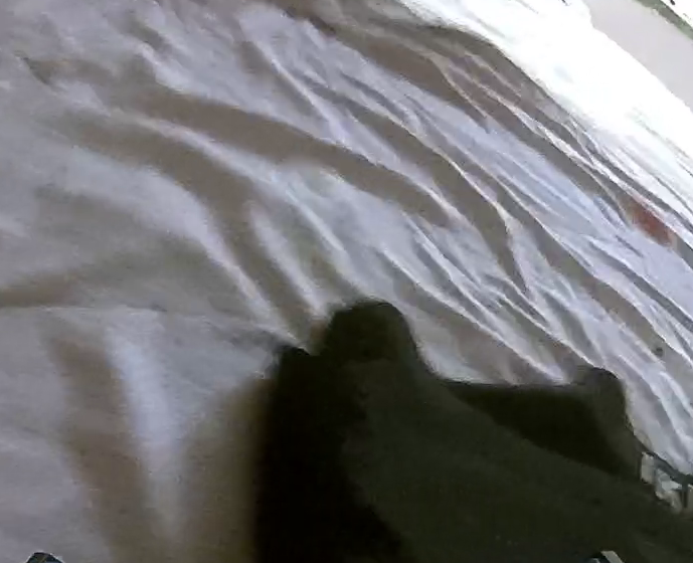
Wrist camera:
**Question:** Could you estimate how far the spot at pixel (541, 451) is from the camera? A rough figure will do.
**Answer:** About 23cm.

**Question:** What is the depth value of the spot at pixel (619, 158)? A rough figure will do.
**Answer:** The camera is 63cm from the spot at pixel (619, 158).

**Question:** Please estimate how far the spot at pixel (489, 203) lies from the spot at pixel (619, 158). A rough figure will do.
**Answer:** It comes to 36cm.

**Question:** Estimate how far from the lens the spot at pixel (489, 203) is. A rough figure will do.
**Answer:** About 37cm.

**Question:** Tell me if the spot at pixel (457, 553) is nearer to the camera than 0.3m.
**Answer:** yes

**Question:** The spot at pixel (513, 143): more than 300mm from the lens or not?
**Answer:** yes

